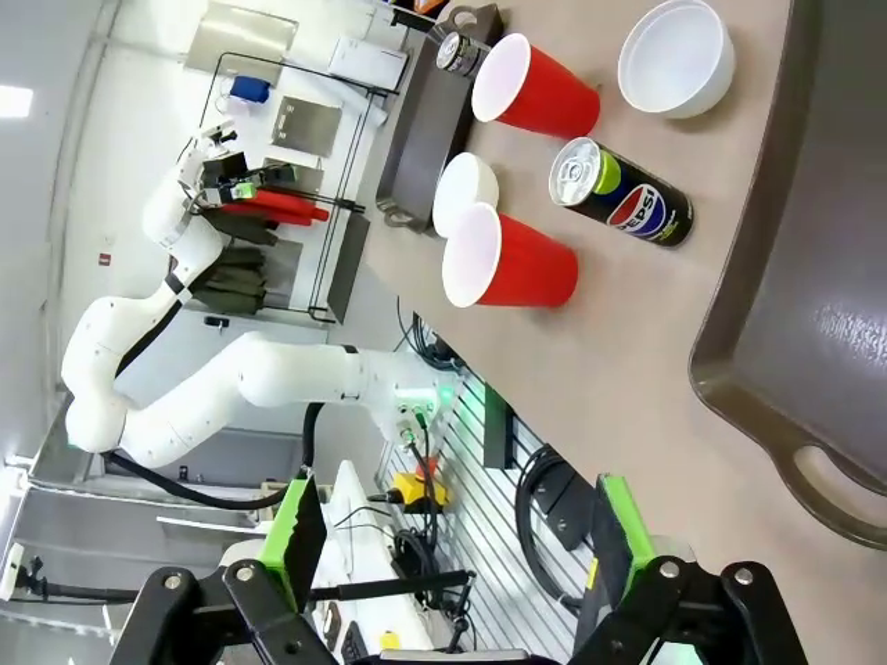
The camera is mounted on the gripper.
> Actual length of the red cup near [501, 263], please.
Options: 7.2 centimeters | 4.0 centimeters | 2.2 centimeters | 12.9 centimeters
12.9 centimeters
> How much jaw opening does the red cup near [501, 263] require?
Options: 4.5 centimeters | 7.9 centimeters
7.9 centimeters
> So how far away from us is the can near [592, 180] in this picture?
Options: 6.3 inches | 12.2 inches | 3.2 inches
12.2 inches
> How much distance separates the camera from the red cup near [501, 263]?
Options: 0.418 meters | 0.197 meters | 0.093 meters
0.418 meters
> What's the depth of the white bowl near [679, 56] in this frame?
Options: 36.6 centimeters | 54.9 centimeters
36.6 centimeters
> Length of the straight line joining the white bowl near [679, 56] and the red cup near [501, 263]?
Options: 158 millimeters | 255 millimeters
255 millimeters
